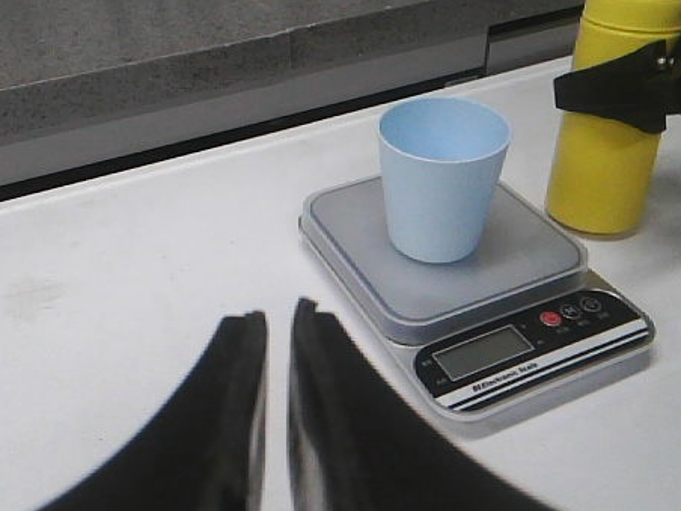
Sliding the bottle seen at (x=603, y=163) straight sideways in the image until it meets the cup, which direction would it travel: left or right?
Answer:
Left
With x increasing to the right across the image, is the x-coordinate of the bottle seen at (x=603, y=163) greater than that of the cup?
Answer:
Yes
Is the pixel column number of the scale seen at (x=509, y=323) higher than that of the image's centre column?
Answer:
Yes
